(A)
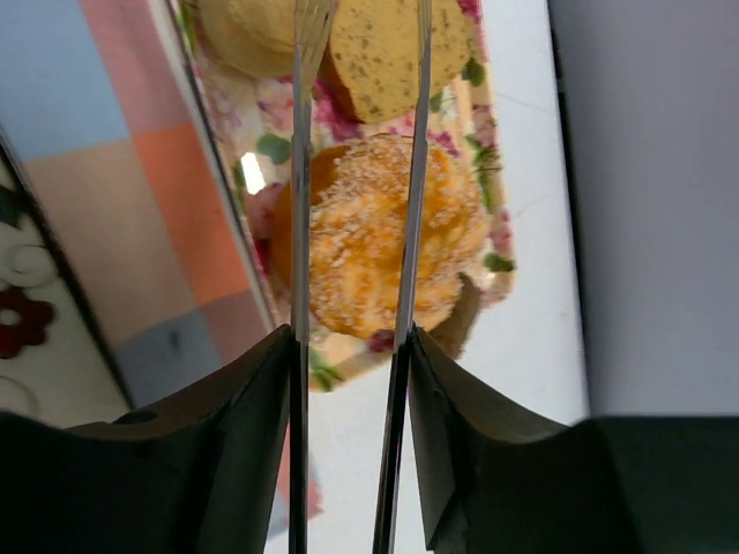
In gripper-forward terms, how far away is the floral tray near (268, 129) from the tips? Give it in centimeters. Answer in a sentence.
The floral tray near (268, 129) lies ahead of the gripper tips, along the gripper axis, by 16.8 centimetres.
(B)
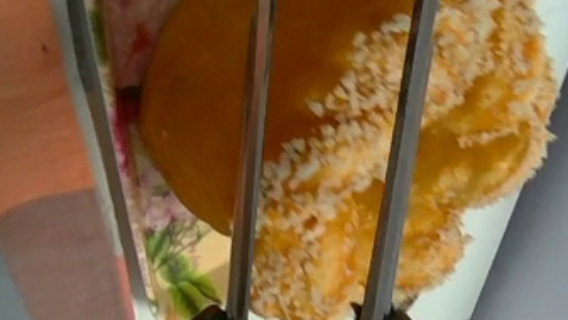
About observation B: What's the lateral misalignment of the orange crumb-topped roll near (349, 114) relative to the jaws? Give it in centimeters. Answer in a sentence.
The sideways correction needed to align the end effector with the orange crumb-topped roll near (349, 114) is 1.0 centimetres to the right.
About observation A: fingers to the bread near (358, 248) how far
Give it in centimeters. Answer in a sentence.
Measured from the fingertips, the bread near (358, 248) is 9.9 centimetres away.
